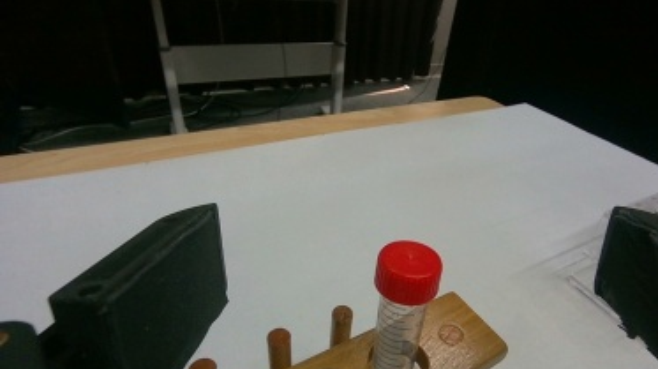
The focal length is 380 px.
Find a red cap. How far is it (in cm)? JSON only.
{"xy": [408, 262], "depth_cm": 12.1}
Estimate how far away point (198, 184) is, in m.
0.37
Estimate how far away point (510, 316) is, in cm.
27.9
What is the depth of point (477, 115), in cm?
61.2
